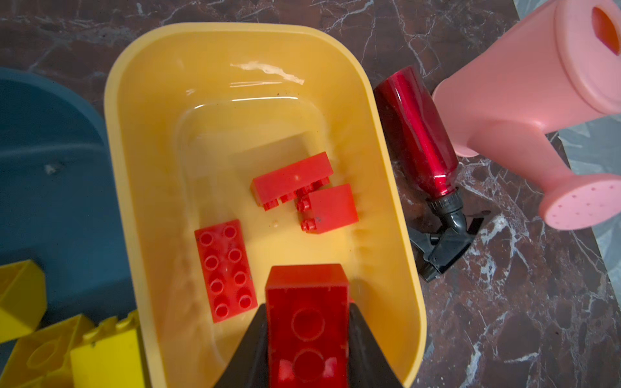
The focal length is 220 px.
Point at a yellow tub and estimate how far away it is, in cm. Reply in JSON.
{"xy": [229, 100], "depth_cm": 18.7}
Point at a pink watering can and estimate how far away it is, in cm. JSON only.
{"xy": [542, 82], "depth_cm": 16.4}
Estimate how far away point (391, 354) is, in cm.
16.1
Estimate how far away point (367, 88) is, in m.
0.161
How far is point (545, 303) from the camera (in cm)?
27.8
